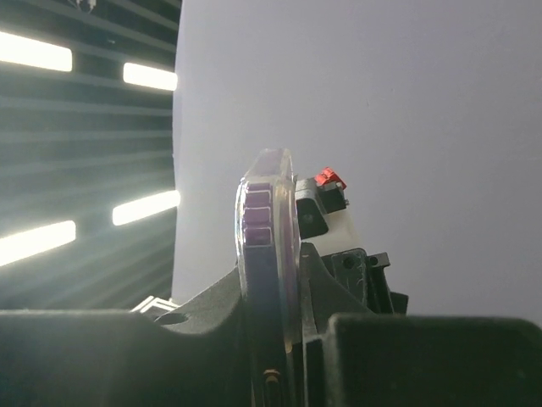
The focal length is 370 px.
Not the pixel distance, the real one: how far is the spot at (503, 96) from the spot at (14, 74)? About 207.0 cm
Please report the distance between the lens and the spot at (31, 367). About 3.3 cm
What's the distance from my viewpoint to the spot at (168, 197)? About 296.5 cm
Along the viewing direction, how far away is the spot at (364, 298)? About 23.3 cm
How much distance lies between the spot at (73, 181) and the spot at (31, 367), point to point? About 246.5 cm
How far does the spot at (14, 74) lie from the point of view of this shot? About 182.5 cm
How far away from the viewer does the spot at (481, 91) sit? About 61.5 cm
